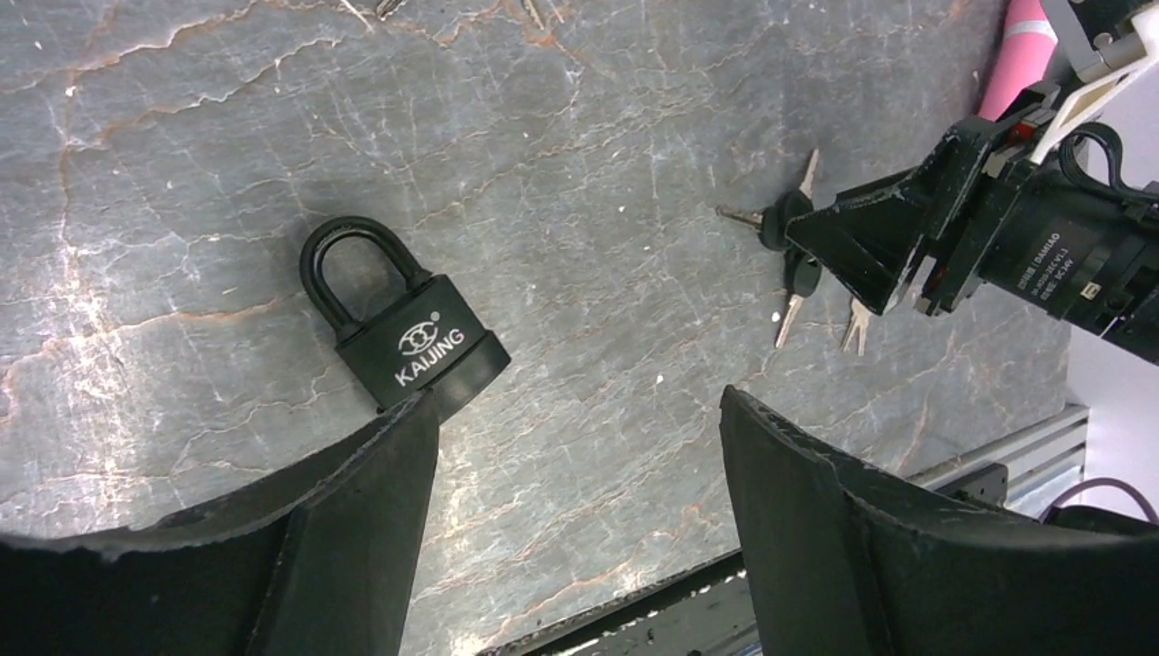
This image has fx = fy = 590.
required jaw opening for the black lock: 5.0 centimetres
the black lock longest visible dimension: 8.8 centimetres
shallower of the black lock and the thin silver key at pixel (x=858, y=334): The black lock
